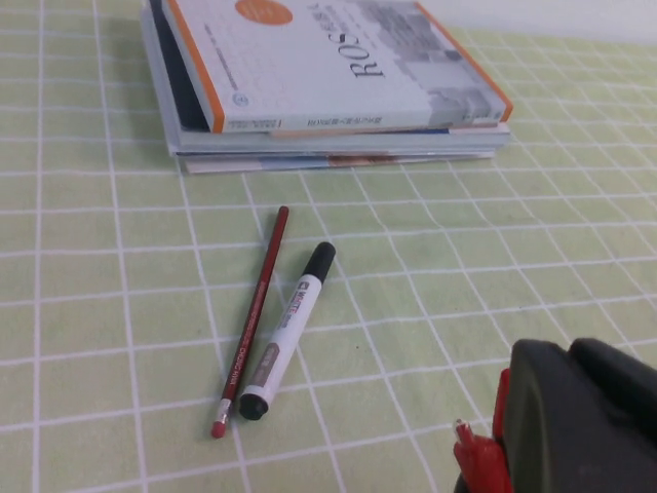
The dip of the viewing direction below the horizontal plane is 42 deg.
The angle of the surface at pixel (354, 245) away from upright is 90 deg.
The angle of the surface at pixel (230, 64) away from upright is 89 deg.
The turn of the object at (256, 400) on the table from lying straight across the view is 73 deg.
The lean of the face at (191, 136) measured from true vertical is 9 deg.
